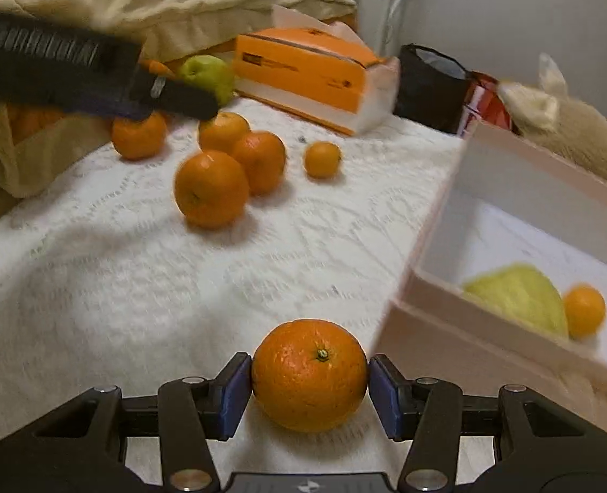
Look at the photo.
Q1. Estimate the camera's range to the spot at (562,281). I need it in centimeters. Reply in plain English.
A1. Looks like 25.3 cm.

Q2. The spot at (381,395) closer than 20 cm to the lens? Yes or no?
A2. yes

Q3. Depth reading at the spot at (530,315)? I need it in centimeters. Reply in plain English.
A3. The depth is 15.0 cm.

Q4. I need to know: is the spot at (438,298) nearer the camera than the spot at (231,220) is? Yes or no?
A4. yes

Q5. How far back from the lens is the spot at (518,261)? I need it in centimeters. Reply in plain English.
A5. It's about 26.2 cm away.

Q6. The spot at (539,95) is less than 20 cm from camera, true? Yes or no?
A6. no

